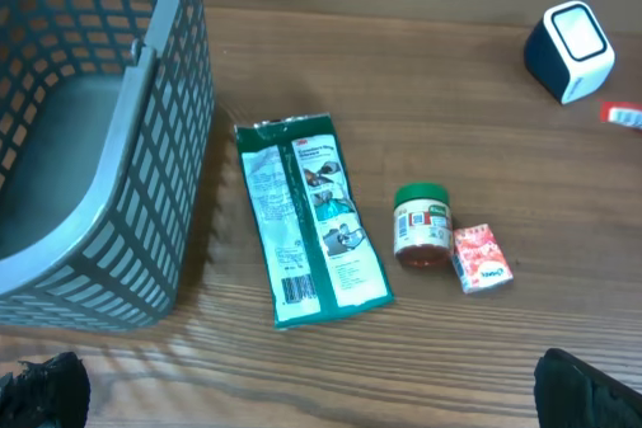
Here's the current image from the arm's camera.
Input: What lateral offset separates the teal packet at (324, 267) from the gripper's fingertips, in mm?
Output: Right by 4 mm
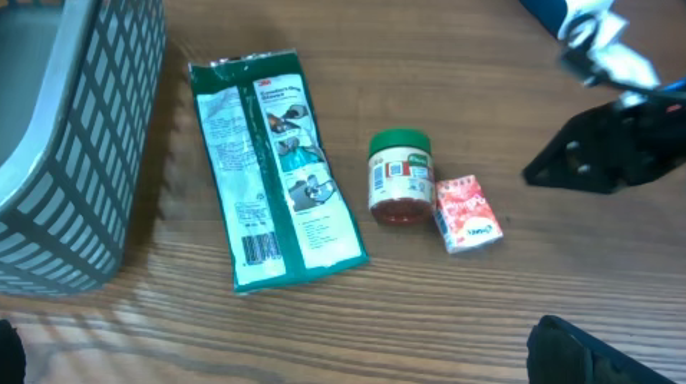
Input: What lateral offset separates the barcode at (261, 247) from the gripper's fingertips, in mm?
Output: Left by 25 mm
